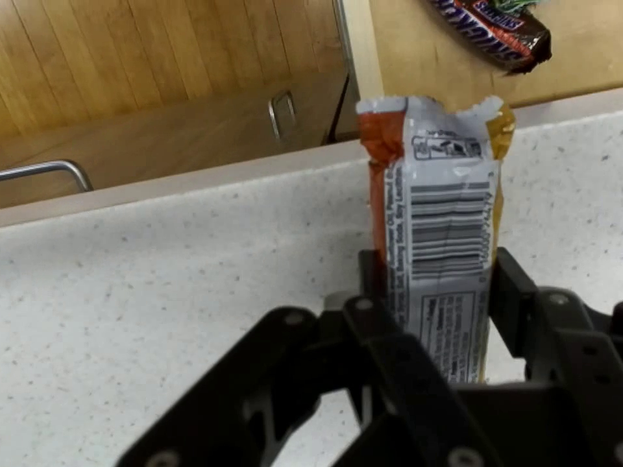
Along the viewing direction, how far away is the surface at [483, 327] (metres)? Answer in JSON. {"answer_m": 0.154}
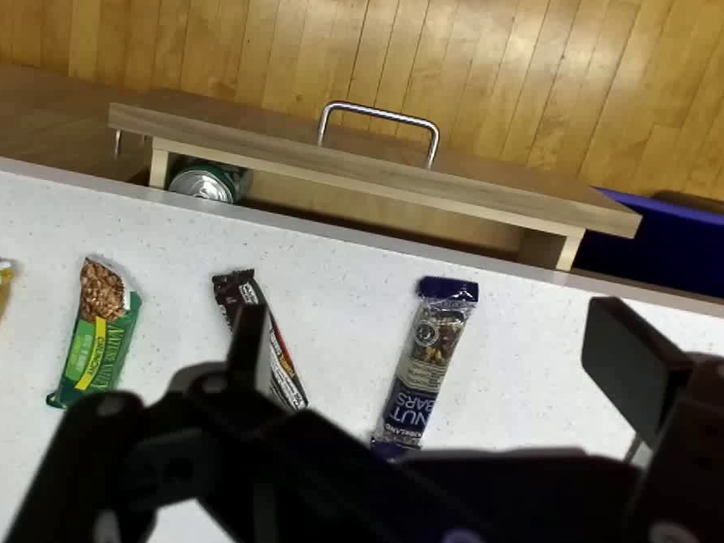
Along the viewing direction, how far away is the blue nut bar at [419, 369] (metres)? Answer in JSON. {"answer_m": 0.460}
